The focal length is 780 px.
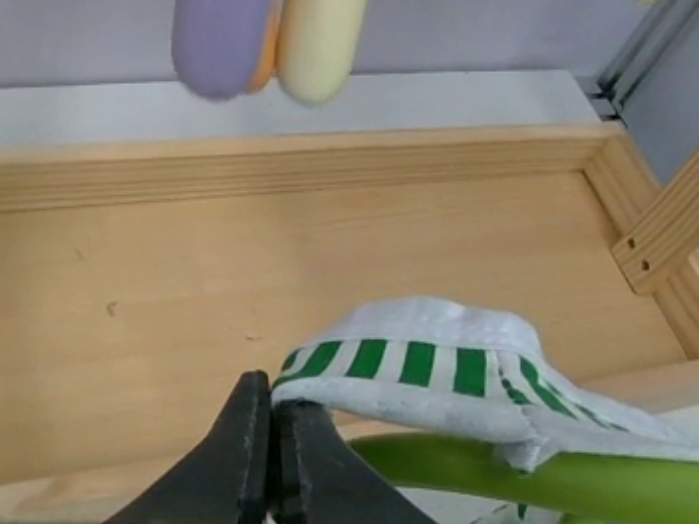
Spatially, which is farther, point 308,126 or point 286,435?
point 308,126

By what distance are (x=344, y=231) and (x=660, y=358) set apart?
0.26 m

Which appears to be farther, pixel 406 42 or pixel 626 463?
pixel 406 42

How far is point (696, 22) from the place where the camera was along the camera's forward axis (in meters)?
0.74

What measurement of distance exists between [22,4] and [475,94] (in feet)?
1.30

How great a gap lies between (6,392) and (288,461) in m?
0.39

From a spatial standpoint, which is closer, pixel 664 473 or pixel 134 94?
pixel 664 473

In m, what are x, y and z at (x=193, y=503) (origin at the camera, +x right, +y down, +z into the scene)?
(-0.017, 0.027, 0.084)

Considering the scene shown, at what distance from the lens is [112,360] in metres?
0.46

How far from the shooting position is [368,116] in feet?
2.19

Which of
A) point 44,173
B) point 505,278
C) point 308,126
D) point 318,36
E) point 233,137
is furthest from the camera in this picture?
point 308,126

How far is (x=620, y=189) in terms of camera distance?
0.65m

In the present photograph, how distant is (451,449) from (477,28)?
63.1cm

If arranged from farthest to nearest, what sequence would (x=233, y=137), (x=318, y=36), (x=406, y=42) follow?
(x=406, y=42), (x=233, y=137), (x=318, y=36)

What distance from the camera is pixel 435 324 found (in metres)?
0.15

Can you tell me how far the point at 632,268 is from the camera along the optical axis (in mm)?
627

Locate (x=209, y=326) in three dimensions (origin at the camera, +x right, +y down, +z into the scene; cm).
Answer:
(-9.1, 4.2, 49.8)

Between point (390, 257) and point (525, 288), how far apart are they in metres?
0.11

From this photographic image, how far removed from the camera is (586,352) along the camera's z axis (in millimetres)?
577

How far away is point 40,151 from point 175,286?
0.12 metres

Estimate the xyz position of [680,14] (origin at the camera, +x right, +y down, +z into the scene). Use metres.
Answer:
(0.302, -0.226, 0.743)

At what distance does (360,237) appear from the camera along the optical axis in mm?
578

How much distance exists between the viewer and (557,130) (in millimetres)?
646
